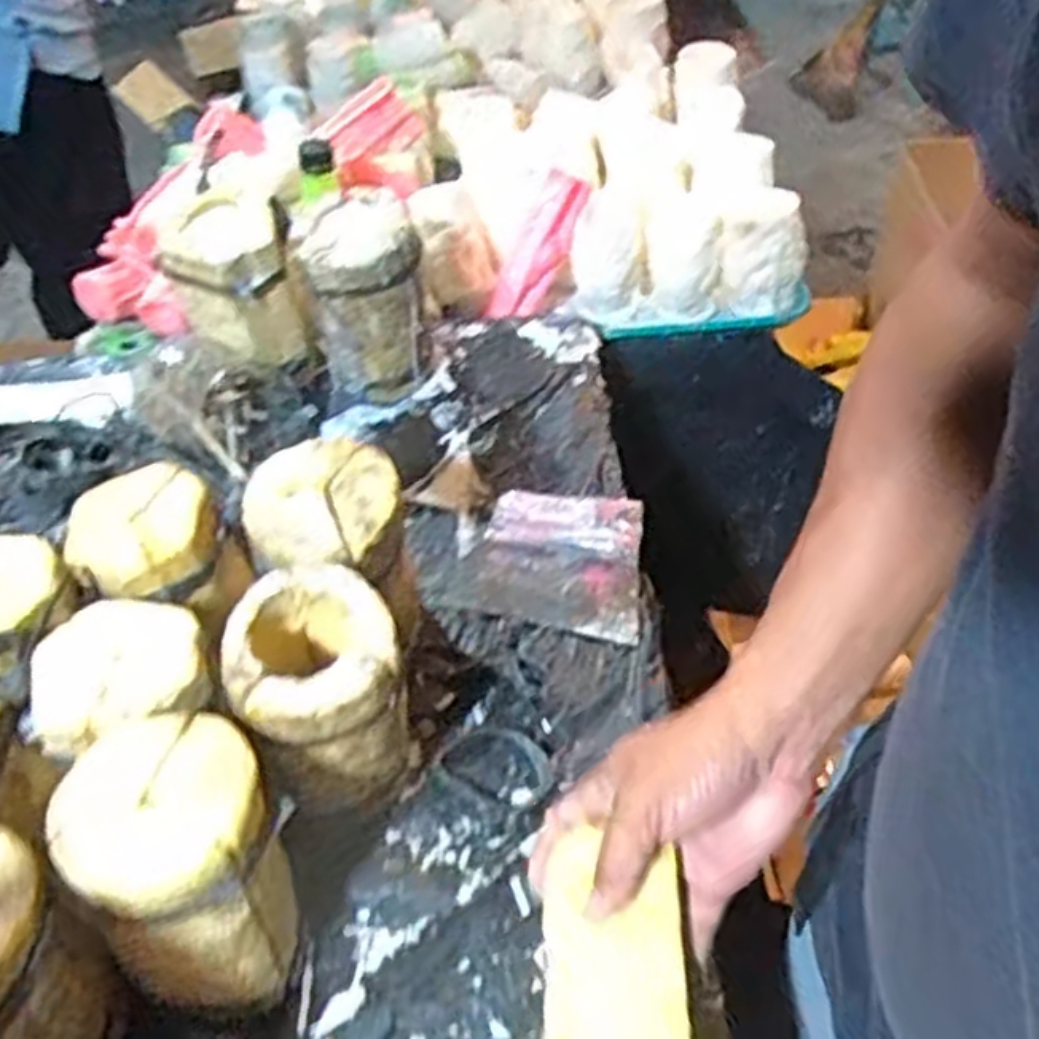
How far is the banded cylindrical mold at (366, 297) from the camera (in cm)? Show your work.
Edge pixels: (344, 198), (403, 397)
Actual size ≈ 16.6 cm
Size in the image = √((403 - 344)² + (397 - 198)²) = 208 px
Focal length ≈ 1020 px
Depth = focal length · actual size / size in the image = 1020 · 16.6 / 208 = 81.4 cm
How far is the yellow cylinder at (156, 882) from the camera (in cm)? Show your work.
Edge pixels: (175, 712), (175, 1007)
Actual size ≈ 15.0 cm
Size in the image = 1007 - 712 = 295 px
Depth = focal length · actual size / size in the image = 1020 · 15.0 / 295 = 51.9 cm
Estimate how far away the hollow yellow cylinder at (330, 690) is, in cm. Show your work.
Edge pixels: (317, 565), (317, 816)
Actual size ≈ 14.1 cm
Size in the image = 816 - 565 = 251 px
Depth = focal length · actual size / size in the image = 1020 · 14.1 / 251 = 57.3 cm
